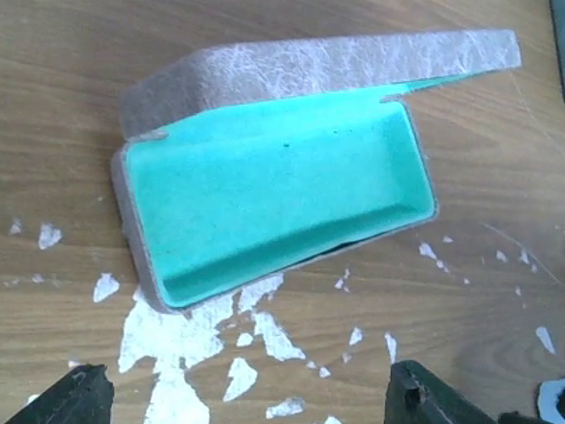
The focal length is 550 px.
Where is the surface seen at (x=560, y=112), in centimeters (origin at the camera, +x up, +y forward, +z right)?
(7.4, 41.7, 20.5)

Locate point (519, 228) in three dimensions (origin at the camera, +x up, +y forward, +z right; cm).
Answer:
(-1.0, 35.9, 15.1)

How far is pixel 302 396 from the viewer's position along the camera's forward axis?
9.45 inches

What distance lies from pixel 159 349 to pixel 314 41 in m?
0.125

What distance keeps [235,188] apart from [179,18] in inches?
3.10

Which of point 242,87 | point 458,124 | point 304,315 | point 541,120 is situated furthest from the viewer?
point 541,120

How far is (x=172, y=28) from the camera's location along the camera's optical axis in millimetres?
233

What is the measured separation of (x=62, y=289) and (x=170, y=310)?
0.039 m

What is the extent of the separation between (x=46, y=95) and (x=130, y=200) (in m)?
0.051

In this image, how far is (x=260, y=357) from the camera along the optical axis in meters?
0.231

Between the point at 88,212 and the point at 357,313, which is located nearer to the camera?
the point at 88,212

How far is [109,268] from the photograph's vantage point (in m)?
0.200

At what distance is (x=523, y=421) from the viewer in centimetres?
25.1

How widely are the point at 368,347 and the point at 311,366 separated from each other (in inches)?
1.40

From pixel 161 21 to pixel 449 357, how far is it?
224 millimetres

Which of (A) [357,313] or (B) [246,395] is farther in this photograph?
(A) [357,313]

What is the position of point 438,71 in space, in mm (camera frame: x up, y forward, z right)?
(50, 199, 56)

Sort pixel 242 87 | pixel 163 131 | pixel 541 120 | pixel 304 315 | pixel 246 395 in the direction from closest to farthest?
1. pixel 242 87
2. pixel 163 131
3. pixel 246 395
4. pixel 304 315
5. pixel 541 120

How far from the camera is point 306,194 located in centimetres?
25.7

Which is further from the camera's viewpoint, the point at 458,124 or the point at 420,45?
the point at 458,124

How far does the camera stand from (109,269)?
0.654 ft

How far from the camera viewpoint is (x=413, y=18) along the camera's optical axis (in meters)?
0.332

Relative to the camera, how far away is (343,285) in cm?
26.5
